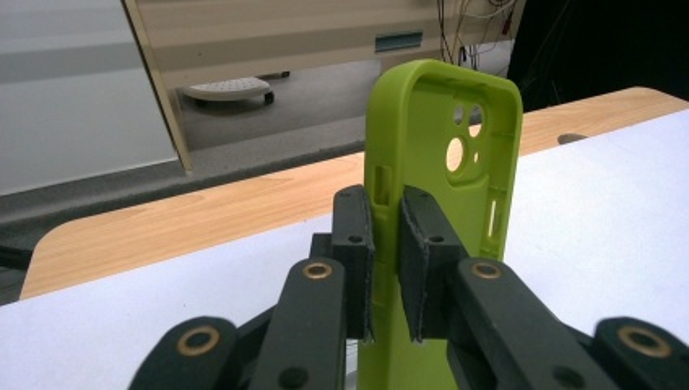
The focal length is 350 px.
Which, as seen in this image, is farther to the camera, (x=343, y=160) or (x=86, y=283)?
(x=343, y=160)

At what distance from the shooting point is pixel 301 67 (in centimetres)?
131.3

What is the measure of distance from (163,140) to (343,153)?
671 millimetres

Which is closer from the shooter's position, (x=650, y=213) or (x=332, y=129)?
(x=650, y=213)

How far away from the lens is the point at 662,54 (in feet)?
3.670

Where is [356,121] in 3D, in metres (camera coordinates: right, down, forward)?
(0.053, -0.346, 1.653)

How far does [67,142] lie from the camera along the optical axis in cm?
110.7

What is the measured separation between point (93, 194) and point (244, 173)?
1.658 feet

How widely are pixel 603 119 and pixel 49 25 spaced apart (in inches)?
49.31

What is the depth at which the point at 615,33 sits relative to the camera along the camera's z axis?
1.184m

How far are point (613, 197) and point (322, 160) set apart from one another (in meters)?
1.169

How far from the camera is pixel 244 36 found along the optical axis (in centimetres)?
116.2

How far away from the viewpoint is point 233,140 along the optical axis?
1516mm

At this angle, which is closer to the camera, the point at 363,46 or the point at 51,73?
the point at 51,73

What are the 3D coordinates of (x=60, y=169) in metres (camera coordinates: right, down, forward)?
(-0.938, -0.083, 1.153)

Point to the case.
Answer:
(455, 153)

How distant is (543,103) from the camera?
139.6cm

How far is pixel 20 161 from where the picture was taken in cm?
108.5
